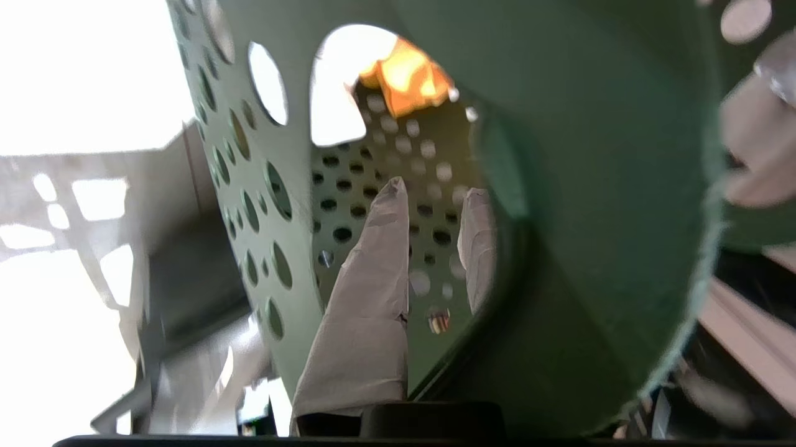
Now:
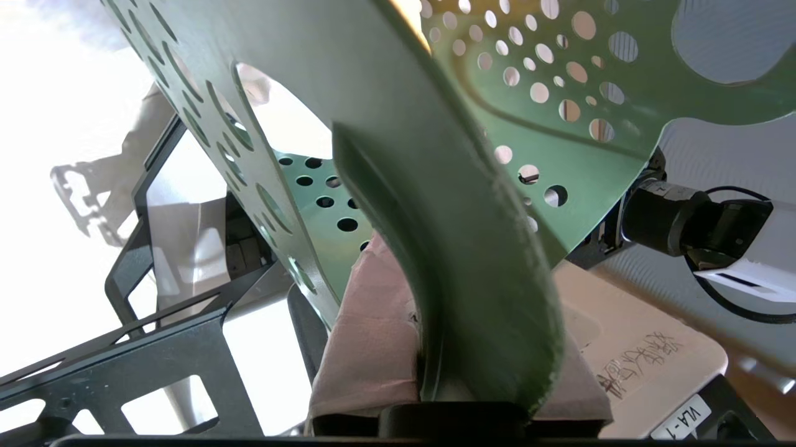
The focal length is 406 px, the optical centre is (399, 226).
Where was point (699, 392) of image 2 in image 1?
out of view
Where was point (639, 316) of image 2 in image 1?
out of view
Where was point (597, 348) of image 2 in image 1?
out of view
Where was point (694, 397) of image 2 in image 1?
out of view
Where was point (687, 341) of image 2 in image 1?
out of view
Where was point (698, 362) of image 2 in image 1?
out of view
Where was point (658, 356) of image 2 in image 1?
out of view
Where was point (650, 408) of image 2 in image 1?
out of view
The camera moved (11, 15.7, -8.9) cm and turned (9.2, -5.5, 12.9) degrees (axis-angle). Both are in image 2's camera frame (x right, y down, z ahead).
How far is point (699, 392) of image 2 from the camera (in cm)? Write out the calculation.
In image 1: out of view, so can't triangulate
Estimated depth ≈ 23.2 cm
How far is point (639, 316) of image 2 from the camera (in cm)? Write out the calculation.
In image 1: out of view, so can't triangulate
Estimated depth ≈ 28.0 cm
